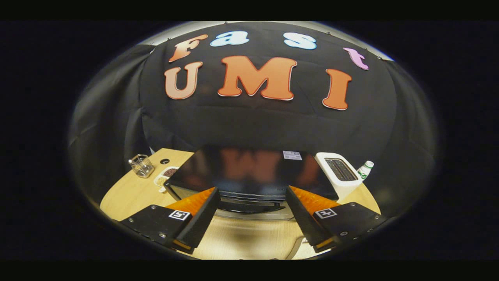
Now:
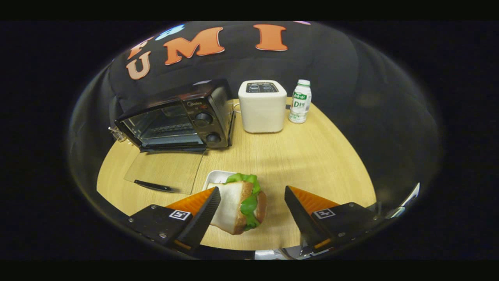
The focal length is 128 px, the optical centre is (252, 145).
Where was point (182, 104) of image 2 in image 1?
hidden
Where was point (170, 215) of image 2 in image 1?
on the gripper
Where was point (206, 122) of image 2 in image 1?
hidden
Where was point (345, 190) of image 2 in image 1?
out of view
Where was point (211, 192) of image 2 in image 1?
on the gripper
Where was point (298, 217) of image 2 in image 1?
on the gripper
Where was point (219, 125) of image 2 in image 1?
hidden
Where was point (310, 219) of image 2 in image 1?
on the gripper
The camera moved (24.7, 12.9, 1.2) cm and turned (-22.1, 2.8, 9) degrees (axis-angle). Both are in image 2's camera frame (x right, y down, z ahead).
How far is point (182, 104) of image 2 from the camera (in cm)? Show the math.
In image 1: hidden, so can't triangulate
Depth ≈ 20.2 cm
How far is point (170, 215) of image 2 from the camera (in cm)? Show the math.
In image 1: it moves with the camera, so can't triangulate
Depth ≈ 6.4 cm
